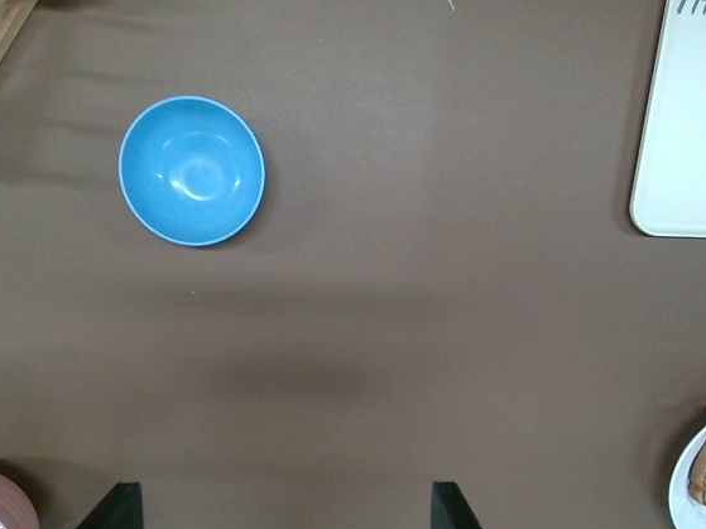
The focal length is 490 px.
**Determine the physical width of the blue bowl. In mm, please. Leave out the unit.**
137

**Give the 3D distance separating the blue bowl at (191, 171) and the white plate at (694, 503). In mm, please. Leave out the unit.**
703

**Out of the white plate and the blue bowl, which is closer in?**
blue bowl

